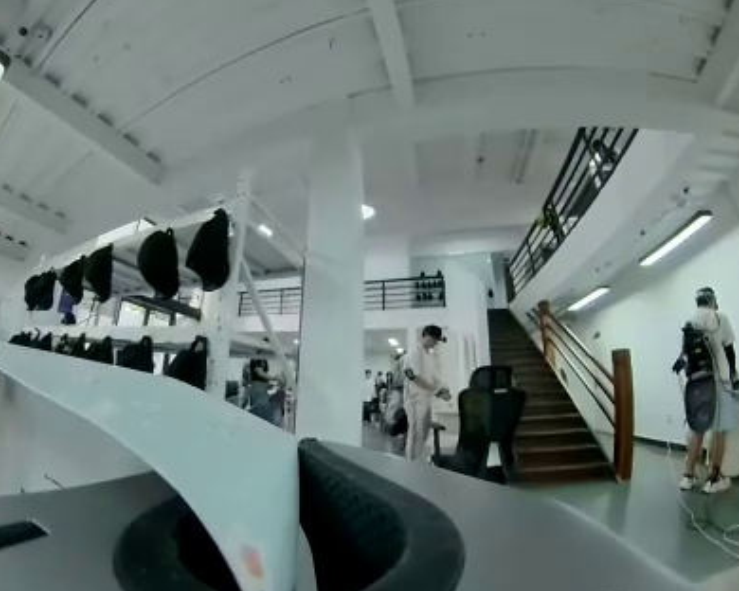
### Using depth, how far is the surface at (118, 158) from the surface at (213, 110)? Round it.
About 0.8 metres, straight-line.

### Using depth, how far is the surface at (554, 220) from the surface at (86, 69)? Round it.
About 5.6 metres, straight-line.

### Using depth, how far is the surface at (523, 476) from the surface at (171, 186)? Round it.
About 4.0 metres, straight-line.

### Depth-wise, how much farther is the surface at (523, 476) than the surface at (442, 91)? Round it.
1.1 metres.

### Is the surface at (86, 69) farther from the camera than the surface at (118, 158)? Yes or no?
no

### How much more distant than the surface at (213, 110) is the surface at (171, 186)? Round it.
It's 0.3 metres deeper.

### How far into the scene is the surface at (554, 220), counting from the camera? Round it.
About 4.3 metres from the camera.

